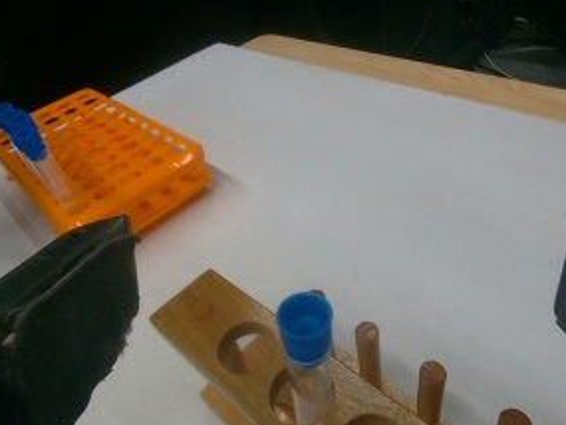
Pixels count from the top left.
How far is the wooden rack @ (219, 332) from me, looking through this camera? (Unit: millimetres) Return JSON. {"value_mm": 174}
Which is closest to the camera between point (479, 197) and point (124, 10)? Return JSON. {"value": "point (479, 197)"}
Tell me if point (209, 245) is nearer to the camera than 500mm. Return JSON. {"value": true}
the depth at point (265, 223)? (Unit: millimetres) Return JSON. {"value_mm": 346}
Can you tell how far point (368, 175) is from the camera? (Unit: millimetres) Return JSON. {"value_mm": 366}
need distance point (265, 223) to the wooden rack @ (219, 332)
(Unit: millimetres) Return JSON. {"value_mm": 177}
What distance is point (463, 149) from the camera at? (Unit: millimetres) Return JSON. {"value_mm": 367}
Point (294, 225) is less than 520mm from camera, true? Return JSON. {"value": true}
